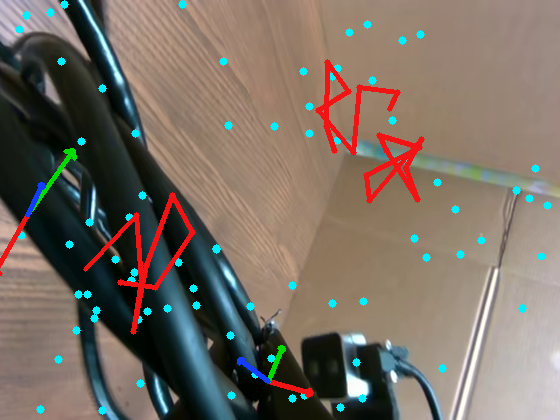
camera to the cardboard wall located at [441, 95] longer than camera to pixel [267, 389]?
Yes
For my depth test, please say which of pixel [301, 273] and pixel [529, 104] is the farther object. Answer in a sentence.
Of the two, pixel [301, 273] and pixel [529, 104], the farther is pixel [301, 273].
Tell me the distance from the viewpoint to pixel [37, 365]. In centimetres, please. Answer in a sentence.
In this image, the depth of pixel [37, 365] is roughly 31.6 centimetres.
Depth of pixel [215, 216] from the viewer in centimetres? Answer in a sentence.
From where the picture was taken, pixel [215, 216] is about 53.2 centimetres away.
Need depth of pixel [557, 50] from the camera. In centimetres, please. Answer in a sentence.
Seen from the camera, pixel [557, 50] lies at a depth of 60.6 centimetres.
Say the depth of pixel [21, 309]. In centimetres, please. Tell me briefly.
Along the camera's viewing axis, pixel [21, 309] is 28.8 centimetres out.
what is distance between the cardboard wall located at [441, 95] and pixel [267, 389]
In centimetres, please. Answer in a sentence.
A straight line from the cardboard wall located at [441, 95] to pixel [267, 389] would be 83.5 centimetres long.
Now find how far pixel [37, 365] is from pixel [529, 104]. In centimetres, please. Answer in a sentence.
A string stretched from pixel [529, 104] to pixel [37, 365] would measure 85.3 centimetres.
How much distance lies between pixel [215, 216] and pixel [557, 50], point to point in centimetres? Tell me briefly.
Pixel [215, 216] and pixel [557, 50] are 58.0 centimetres apart.
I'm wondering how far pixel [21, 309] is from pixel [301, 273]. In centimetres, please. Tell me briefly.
Pixel [301, 273] and pixel [21, 309] are 79.6 centimetres apart.
